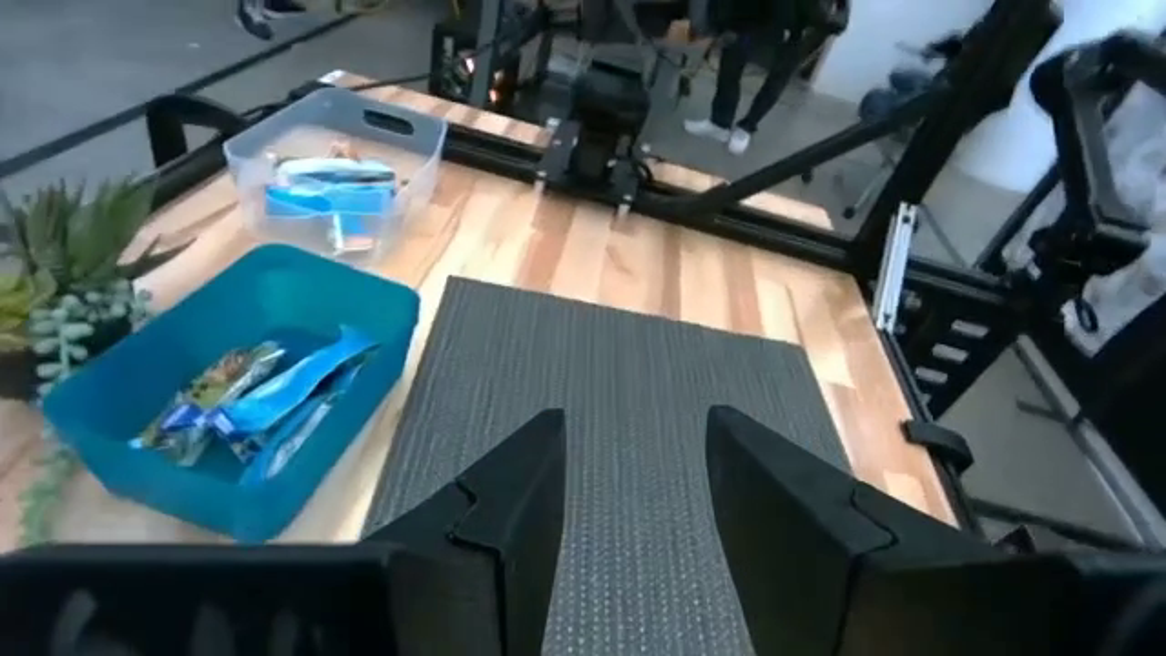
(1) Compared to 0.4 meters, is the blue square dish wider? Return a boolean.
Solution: false
